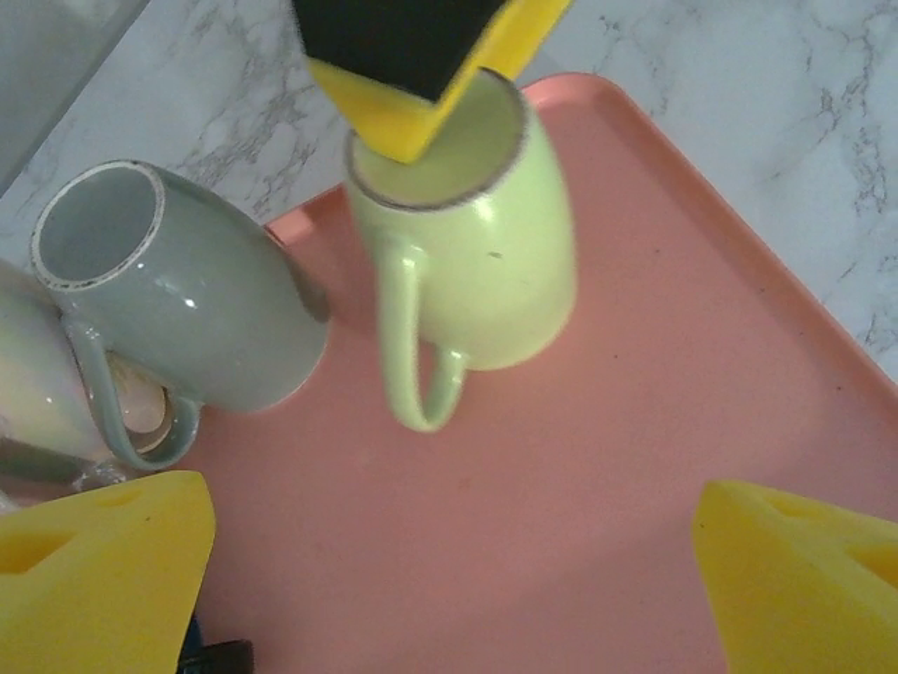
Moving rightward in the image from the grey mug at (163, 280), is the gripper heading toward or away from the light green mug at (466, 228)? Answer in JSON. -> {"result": "toward"}
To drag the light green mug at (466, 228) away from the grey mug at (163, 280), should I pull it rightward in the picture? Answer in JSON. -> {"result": "yes"}
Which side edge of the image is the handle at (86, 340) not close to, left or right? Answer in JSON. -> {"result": "right"}
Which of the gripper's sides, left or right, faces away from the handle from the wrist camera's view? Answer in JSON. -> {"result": "right"}
